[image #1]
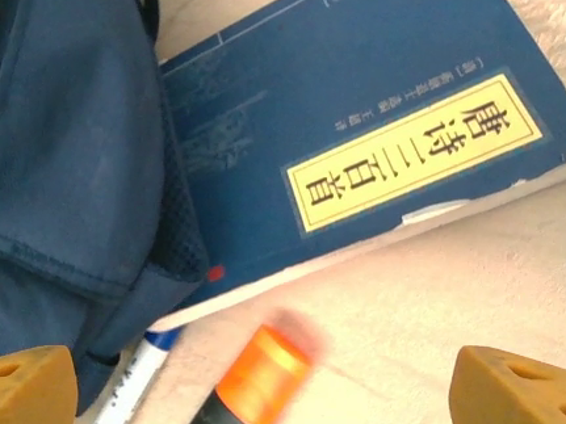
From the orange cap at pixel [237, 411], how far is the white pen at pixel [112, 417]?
6.2 centimeters
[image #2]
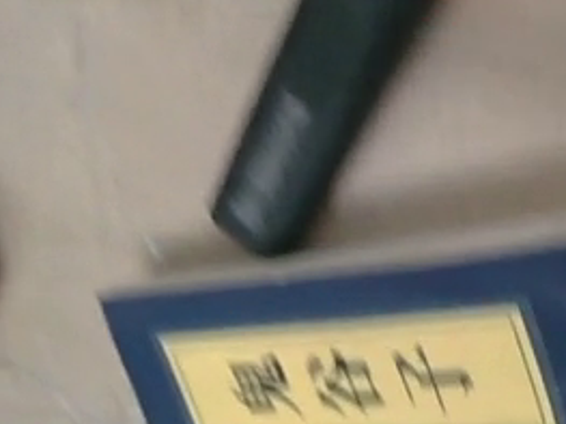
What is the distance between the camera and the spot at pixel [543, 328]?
15.7 centimeters
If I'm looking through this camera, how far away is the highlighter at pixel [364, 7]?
16.9 centimeters
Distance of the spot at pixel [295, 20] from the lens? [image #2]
18.0 centimeters
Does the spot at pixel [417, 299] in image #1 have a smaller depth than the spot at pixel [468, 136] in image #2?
no
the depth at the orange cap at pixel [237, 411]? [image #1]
20.4 centimeters
